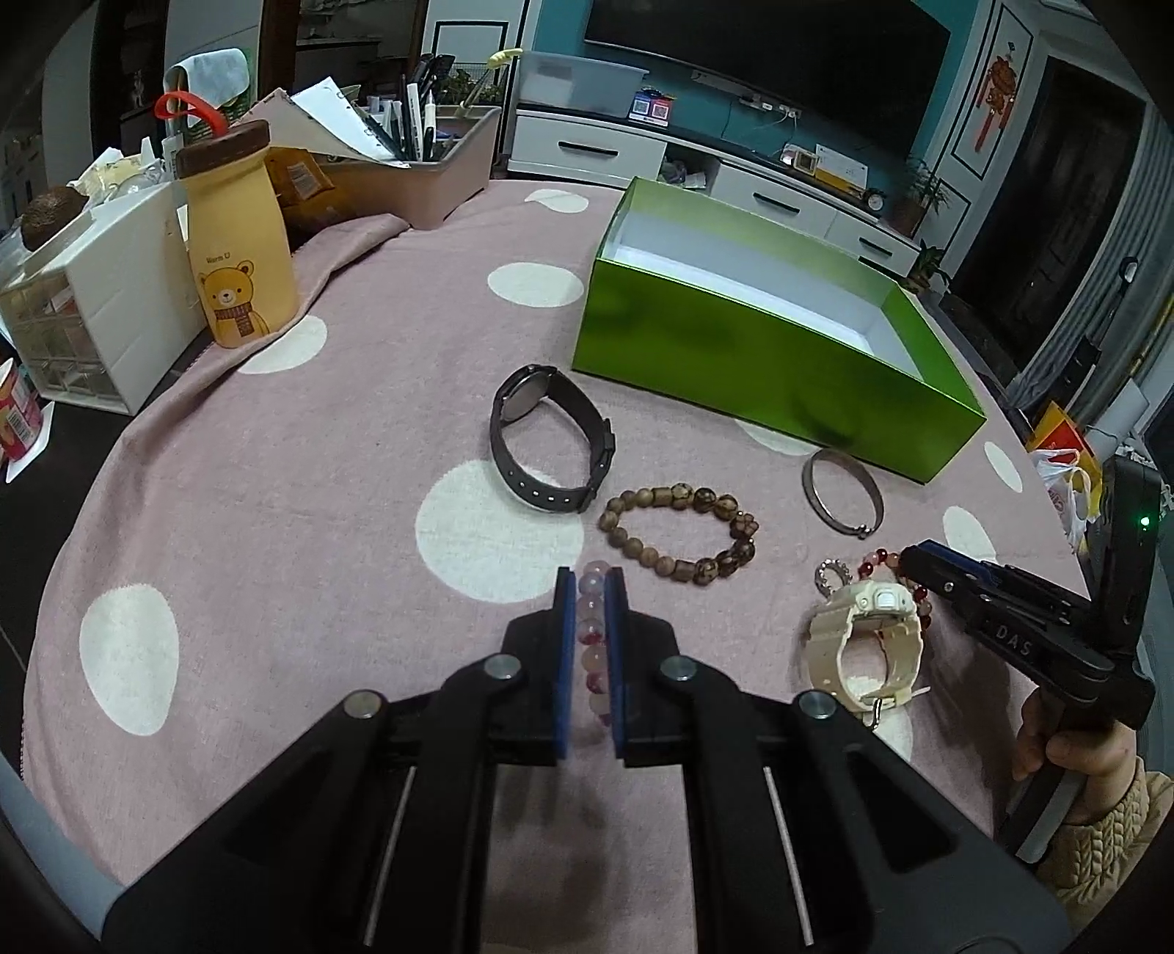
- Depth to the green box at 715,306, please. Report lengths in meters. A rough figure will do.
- 0.21 m
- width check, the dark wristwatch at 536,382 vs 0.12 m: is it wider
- no
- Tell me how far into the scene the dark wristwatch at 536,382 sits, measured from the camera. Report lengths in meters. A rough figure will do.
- 0.22 m
